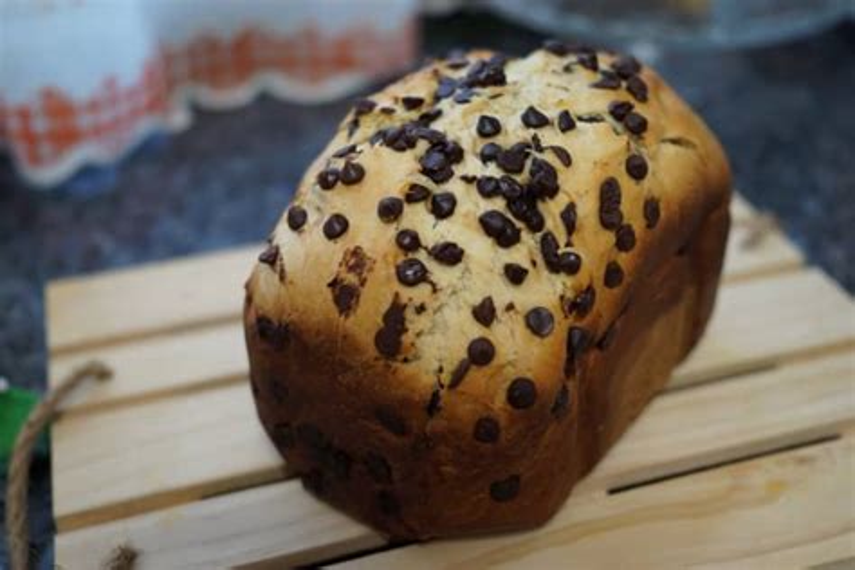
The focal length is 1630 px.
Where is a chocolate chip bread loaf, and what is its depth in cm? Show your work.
Position in the image: (484, 285)
Opposite edges: (311, 487), (664, 83)
Apparent size = √((664 - 311)² + (487 - 83)²) = 536 px
Real size ≈ 18.0 cm
Depth = focal length × real size / apparent size = 1630 × 18.0 / 536 = 54.7 cm
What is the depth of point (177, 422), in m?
0.623
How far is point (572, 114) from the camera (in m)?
0.569
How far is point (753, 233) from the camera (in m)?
0.716
